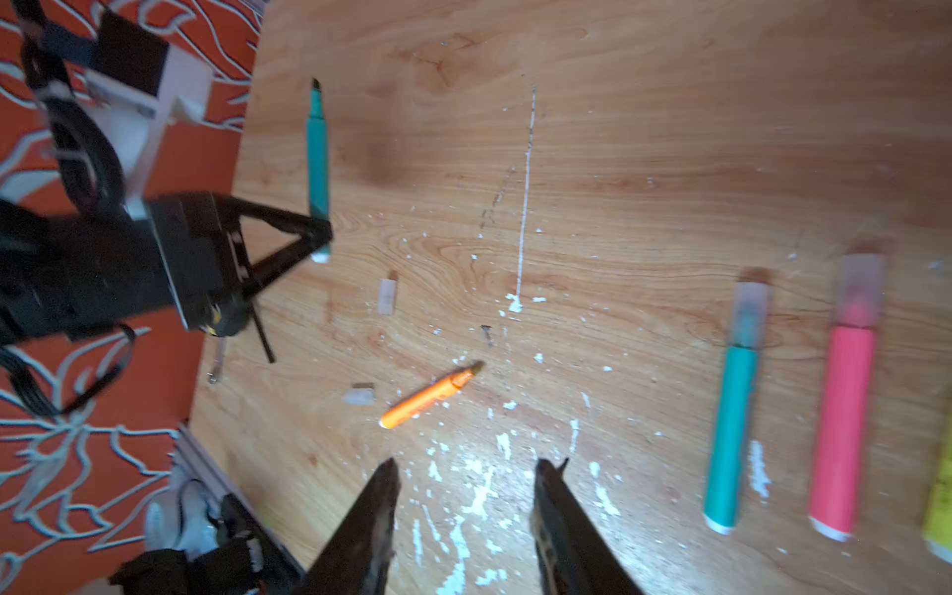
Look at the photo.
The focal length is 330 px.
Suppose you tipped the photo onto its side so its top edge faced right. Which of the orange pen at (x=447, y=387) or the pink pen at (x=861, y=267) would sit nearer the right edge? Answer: The pink pen.
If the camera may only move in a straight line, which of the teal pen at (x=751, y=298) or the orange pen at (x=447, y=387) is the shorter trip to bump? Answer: The teal pen.
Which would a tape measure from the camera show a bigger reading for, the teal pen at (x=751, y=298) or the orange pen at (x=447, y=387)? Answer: The orange pen.
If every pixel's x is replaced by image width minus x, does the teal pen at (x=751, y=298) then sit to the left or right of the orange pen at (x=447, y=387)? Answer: Left.
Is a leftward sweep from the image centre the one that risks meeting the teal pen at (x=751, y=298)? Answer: No.
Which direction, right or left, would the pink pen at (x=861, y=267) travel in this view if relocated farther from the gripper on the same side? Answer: Right.
